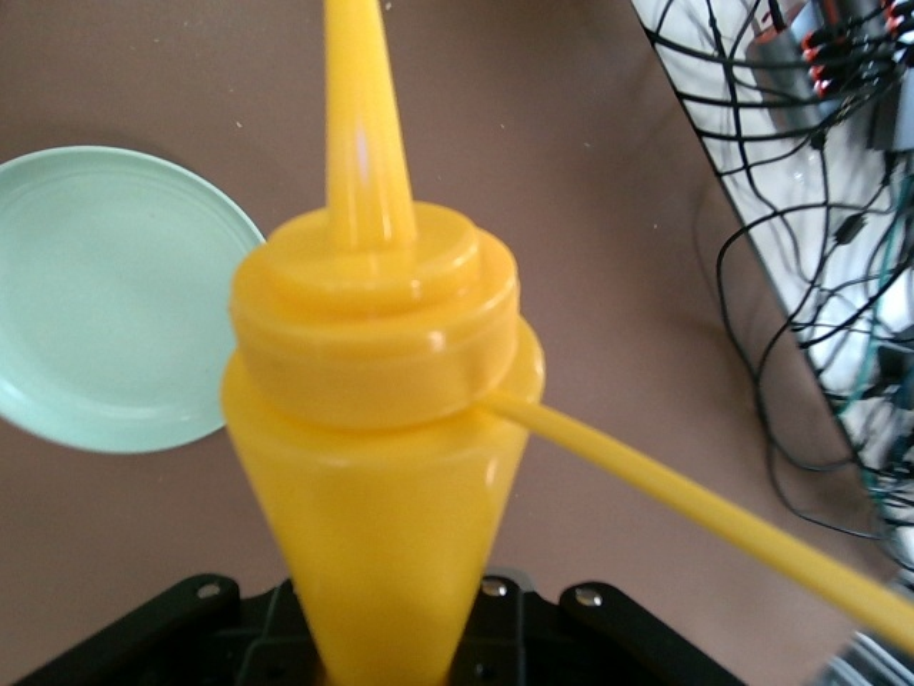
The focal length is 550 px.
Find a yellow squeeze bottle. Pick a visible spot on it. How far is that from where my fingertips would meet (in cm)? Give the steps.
Where the fingertips would meet: at (424, 546), depth ≈ 16.4 cm
Yellow squeeze bottle: at (376, 317), depth ≈ 8.3 cm
Ahead = object depth − fingertip depth = 8.3 − 16.4 = -8.1 cm
Right of the fingertips ≈ -0.2 cm
Down from the fingertips ≈ -6.4 cm
Total distance = √(ahead² + right² + down²) = √((-8.1)² + (-0.2)² + (-6.4)²) = 10.3 cm
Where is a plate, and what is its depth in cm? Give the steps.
Position in the image: (122, 246)
Edges: (131, 152), (131, 452)
Size in pixels = 452 − 152 = 300 px
Real size ≈ 19.9 cm
Depth = focal length × real size / size in pixels = 550 × 19.9 / 300 = 36.5 cm
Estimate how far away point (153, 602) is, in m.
0.099
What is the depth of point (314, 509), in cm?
9.2
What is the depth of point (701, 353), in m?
0.538
